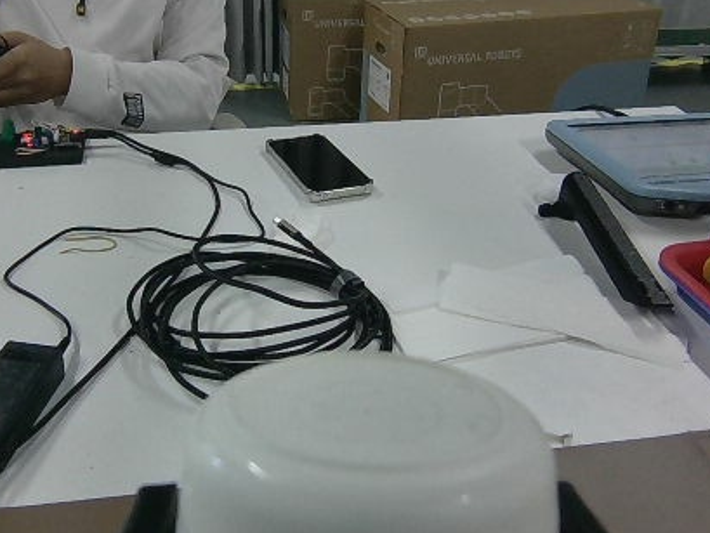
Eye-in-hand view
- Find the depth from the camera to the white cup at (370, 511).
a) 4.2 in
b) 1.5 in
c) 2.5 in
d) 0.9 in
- a
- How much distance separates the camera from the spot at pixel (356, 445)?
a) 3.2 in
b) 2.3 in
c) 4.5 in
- c
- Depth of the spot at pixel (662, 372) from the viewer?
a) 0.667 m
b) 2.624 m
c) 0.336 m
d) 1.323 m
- a
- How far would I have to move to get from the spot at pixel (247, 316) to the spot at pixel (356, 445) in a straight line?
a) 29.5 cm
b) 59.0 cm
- b
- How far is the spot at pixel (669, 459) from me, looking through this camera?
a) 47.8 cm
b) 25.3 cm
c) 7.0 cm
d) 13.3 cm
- a
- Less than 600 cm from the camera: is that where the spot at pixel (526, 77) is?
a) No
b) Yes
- b
